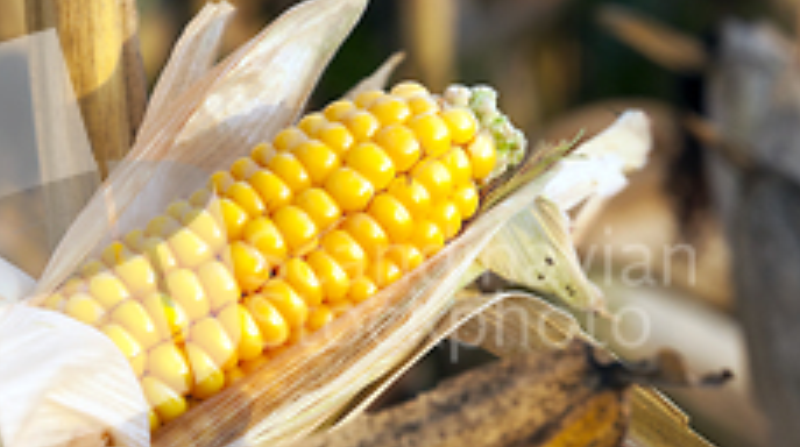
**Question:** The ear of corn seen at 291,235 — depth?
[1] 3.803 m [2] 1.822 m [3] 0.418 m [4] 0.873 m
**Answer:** [3]

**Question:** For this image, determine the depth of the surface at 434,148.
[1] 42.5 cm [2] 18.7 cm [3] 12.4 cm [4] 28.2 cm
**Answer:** [1]

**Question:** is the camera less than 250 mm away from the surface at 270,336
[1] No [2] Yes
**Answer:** [1]

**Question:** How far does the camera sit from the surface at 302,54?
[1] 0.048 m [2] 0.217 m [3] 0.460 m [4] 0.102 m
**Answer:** [3]

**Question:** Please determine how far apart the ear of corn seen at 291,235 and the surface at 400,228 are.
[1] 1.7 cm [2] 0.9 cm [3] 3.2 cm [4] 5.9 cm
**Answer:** [3]

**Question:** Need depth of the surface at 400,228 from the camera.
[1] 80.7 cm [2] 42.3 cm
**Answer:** [2]

